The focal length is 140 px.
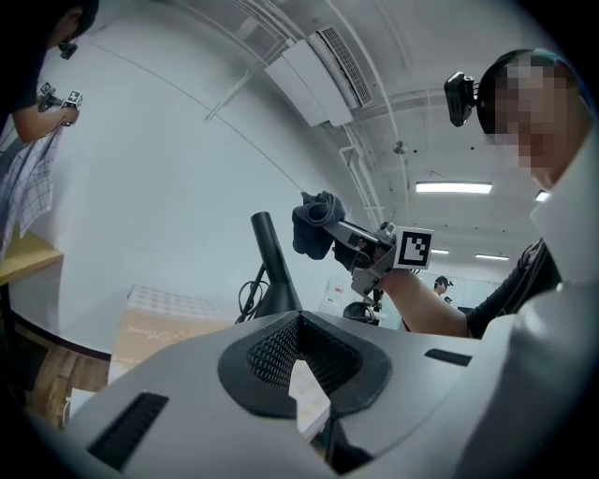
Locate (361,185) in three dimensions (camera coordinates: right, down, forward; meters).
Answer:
(1.055, -0.915, 2.140)

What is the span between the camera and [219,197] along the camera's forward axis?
3.330 feet

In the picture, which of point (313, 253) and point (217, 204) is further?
point (217, 204)

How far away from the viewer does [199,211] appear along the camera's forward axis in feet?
3.00

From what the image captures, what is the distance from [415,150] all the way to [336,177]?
1.55 meters

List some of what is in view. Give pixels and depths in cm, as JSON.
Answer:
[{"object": "cloth", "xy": [314, 224], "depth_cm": 23.6}]

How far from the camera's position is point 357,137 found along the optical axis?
60.13 inches

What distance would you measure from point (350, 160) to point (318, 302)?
2.24 meters

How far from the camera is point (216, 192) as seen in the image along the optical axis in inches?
39.11

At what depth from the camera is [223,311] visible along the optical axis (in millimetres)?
845

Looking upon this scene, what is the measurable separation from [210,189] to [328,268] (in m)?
2.03

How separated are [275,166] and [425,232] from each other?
1.51 metres

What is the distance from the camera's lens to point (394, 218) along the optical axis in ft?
13.21

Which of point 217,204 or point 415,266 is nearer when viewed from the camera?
point 415,266

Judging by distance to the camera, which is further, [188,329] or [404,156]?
[404,156]

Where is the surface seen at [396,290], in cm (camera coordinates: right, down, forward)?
(18.6, 9.4, 22.8)

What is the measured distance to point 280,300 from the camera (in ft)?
0.80

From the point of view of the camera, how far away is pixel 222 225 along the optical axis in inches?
41.46
